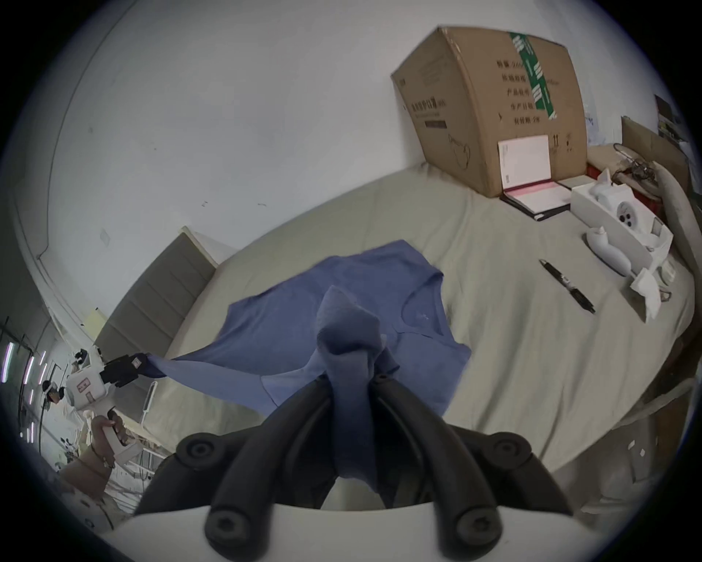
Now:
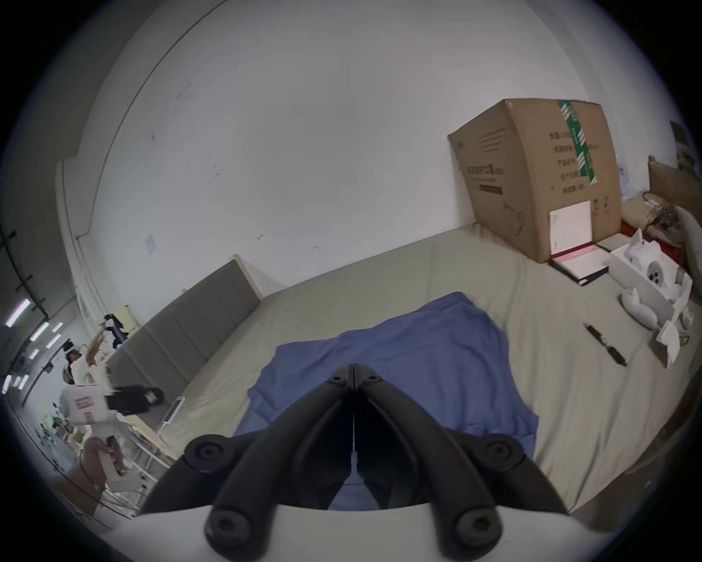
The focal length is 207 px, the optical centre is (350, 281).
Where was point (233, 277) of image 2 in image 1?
[185, 250]
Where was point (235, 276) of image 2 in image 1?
[186, 248]
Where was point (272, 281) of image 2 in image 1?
[224, 247]
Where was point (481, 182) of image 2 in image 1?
[426, 118]
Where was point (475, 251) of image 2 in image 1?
[420, 189]
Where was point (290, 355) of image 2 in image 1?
[236, 316]
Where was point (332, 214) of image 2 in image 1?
[272, 168]
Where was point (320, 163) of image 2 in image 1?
[255, 117]
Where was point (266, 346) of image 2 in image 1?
[219, 312]
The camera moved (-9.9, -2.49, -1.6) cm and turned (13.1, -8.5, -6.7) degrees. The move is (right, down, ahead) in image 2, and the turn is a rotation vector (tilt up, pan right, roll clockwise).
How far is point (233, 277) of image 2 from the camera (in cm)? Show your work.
Match in image 1: (185, 250)
Lens distortion: too large to triangulate
Depth by eye ≈ 125.4 cm
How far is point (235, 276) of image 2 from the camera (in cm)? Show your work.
Match in image 1: (186, 248)
Lens distortion: too large to triangulate
Depth by eye ≈ 127.5 cm
